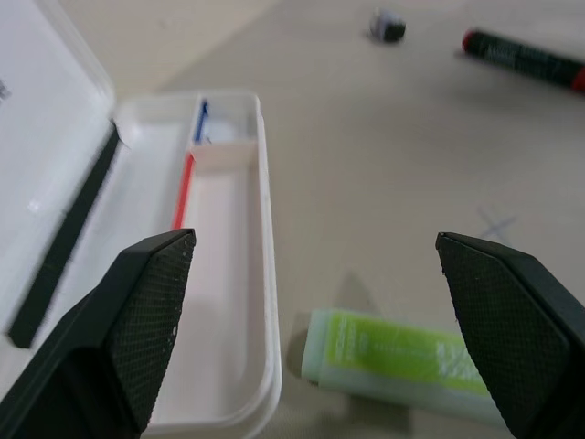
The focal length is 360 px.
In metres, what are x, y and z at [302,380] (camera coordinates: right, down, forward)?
(0.004, 0.050, 0.113)

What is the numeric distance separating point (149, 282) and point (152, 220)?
9.7 centimetres

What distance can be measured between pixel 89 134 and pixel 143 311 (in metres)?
0.16

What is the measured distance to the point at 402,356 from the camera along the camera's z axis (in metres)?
0.12

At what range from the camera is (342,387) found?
111 millimetres

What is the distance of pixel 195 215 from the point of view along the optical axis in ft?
0.53

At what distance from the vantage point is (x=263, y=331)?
124 millimetres

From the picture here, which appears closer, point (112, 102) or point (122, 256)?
point (122, 256)

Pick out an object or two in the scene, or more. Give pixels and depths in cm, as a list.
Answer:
- short lime-green highlighter (402,365): 11.3 cm

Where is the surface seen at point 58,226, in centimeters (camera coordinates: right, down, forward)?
(-9.5, 0.2, 14.7)

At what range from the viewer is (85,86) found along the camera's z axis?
0.20 m

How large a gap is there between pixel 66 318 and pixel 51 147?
0.13m

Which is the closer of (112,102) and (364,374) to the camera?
(364,374)

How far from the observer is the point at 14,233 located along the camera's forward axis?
0.14 m

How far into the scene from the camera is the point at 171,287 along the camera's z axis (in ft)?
0.28

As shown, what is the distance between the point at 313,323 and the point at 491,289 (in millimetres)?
65

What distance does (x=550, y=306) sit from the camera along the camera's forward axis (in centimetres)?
6.2

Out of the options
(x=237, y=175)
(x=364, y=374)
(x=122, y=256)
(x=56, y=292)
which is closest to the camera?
(x=122, y=256)
